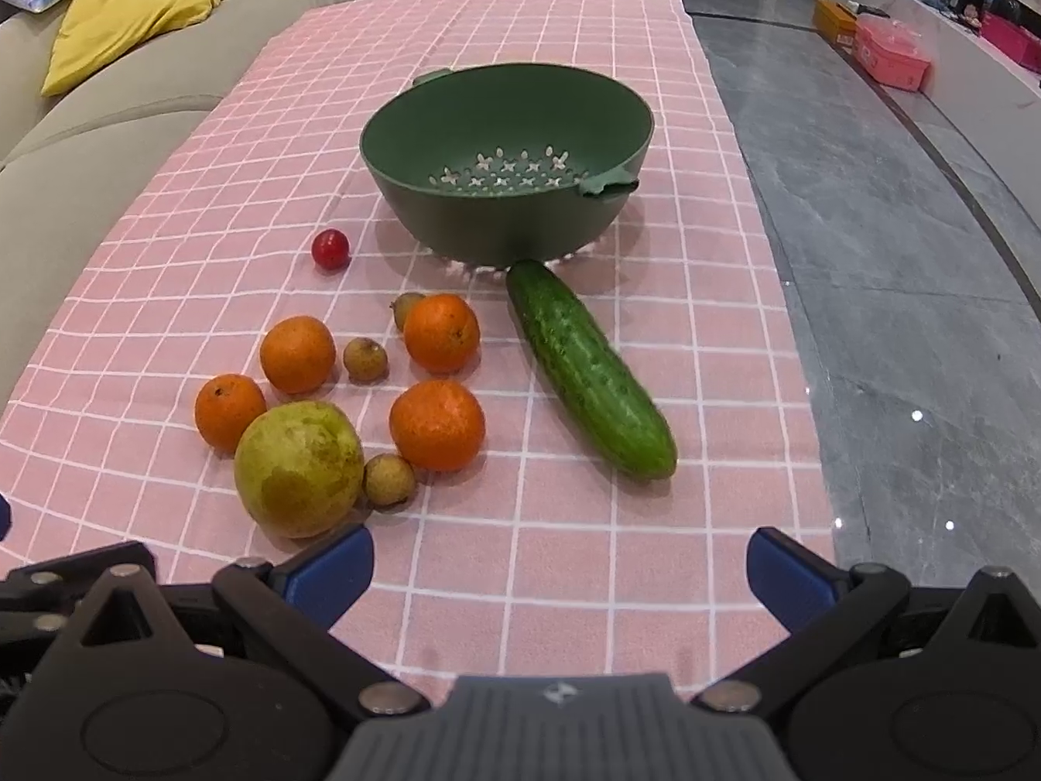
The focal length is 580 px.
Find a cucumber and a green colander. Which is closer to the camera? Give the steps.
Cucumber: at (615, 411), depth: about 27.1 cm
Green colander: at (499, 162), depth: about 44.7 cm
Comparison: 27.1 < 44.7
Closer: cucumber
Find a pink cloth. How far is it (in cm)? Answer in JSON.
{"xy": [533, 561], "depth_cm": 26.3}
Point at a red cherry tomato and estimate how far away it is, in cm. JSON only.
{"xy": [331, 250], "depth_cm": 37.0}
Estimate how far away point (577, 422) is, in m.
0.29
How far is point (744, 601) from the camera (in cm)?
24.9
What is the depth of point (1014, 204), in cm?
115.9
